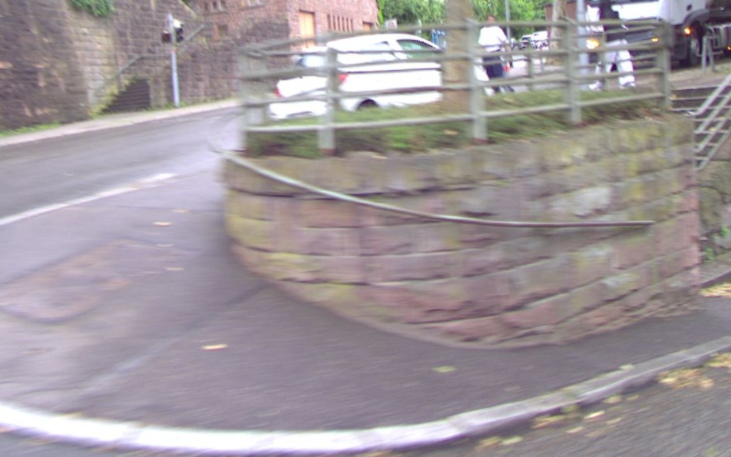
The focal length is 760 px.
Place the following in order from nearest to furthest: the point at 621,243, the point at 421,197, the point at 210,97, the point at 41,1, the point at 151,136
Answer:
the point at 421,197
the point at 621,243
the point at 151,136
the point at 41,1
the point at 210,97

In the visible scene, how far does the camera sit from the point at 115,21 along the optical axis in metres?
28.1

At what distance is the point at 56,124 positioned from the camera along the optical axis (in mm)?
22040

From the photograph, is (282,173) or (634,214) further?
(634,214)

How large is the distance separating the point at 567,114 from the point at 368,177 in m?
2.12

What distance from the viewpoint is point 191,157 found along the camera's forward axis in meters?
11.4

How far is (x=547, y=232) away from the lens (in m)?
6.15

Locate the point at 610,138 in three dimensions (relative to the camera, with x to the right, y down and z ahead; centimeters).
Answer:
(206, -75, 669)

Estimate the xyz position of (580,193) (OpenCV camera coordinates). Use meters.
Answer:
(1.73, -0.28, 6.42)

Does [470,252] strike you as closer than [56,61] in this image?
Yes

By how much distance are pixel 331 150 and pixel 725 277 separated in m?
5.44

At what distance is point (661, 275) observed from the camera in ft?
24.1

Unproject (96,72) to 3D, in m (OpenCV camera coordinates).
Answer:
(-10.00, -5.54, 27.12)

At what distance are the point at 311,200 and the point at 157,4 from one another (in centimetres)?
2761

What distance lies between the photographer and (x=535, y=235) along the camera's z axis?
19.9 ft

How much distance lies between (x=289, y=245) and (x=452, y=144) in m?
1.50

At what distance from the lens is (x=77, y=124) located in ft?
70.5

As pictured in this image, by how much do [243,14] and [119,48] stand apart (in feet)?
31.3

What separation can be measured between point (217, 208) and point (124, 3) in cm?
2426

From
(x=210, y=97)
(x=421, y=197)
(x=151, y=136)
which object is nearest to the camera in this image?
(x=421, y=197)

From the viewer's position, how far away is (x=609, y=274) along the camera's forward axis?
22.3 ft

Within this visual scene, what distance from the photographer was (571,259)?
6.40 meters

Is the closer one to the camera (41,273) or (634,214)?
(41,273)
